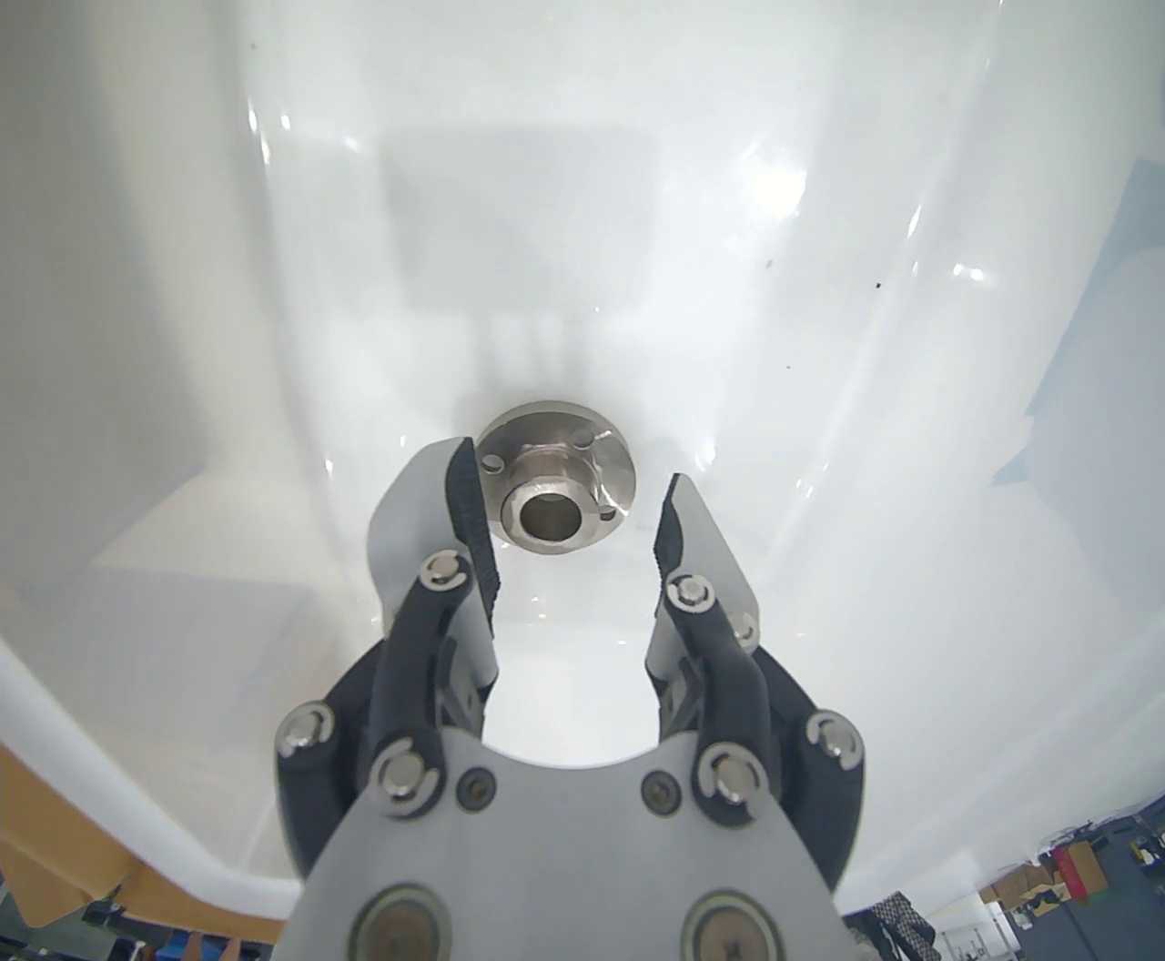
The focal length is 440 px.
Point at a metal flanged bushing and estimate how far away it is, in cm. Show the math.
Pixel: (556, 465)
Endpoints: (545, 402), (570, 552)
Size in the image = sqrt((570 - 545)^2 + (552 - 402)^2) = 152 px
Real size ≈ 4.6 cm
Depth = focal length * real size / size in the image = 440 * 4.6 / 152 = 13.3 cm
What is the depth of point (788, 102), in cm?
9.6
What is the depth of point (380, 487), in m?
0.152
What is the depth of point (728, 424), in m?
0.141
